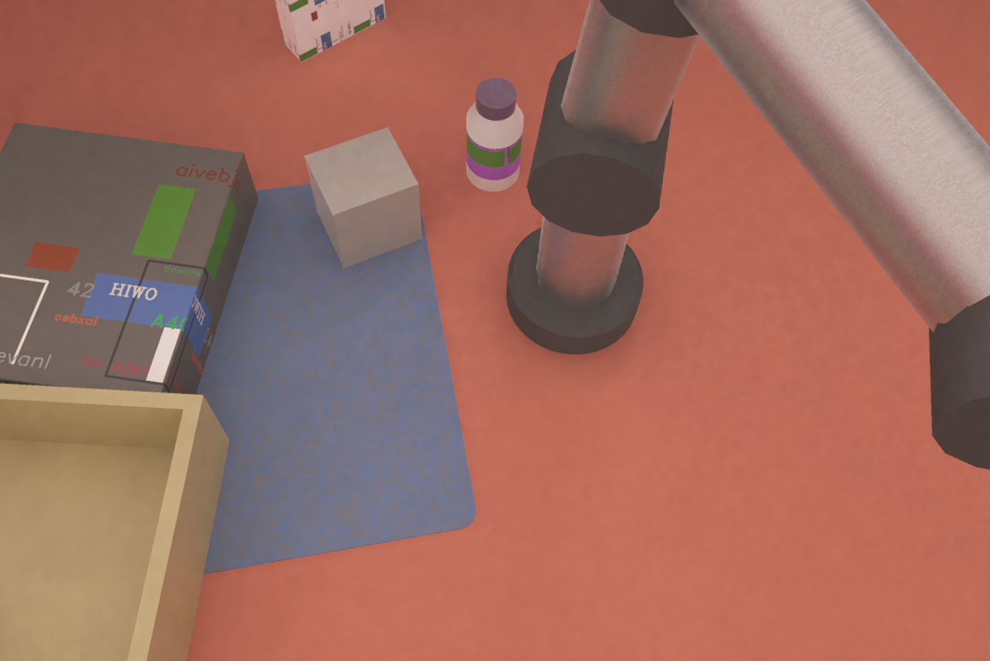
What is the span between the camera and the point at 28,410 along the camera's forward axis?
1.964ft

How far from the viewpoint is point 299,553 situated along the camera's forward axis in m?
0.62

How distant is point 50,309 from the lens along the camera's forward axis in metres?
0.63

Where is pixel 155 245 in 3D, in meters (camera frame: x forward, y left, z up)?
(0.659, 0.236, 0.059)

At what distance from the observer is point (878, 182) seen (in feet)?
1.18

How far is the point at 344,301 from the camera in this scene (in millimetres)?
710

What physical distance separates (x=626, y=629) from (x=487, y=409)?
0.576ft

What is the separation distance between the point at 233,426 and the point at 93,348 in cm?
10.5

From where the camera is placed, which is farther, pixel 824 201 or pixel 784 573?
pixel 824 201

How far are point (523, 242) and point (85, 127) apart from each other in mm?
382

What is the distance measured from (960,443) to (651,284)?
37.9cm

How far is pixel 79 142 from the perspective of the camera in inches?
27.54

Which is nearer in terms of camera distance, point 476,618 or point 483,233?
point 476,618

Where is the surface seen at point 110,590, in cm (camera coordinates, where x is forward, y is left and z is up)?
(60.2, 24.4, -16.5)

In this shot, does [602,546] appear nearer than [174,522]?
No

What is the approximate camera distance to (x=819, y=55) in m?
0.36

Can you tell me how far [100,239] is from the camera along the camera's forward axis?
660 mm
